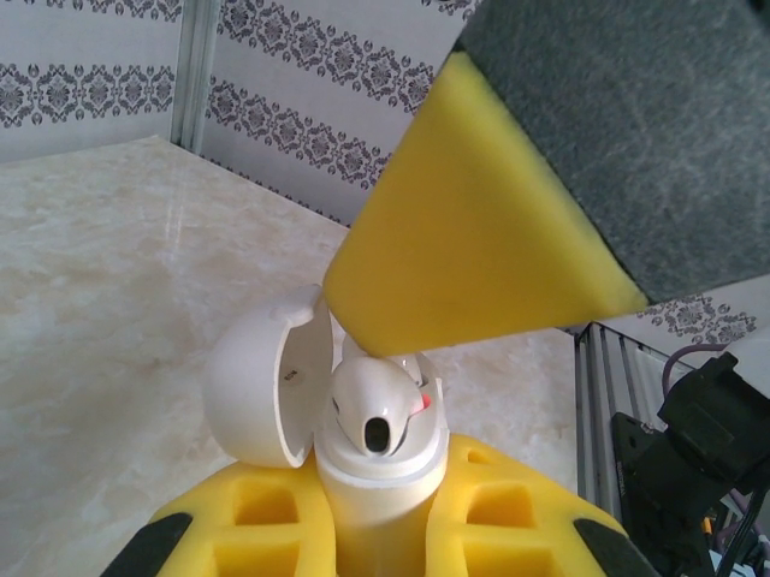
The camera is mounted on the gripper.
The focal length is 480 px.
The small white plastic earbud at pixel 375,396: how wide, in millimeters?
14

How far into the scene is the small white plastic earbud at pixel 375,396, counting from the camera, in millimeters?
67

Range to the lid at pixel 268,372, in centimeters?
6.4

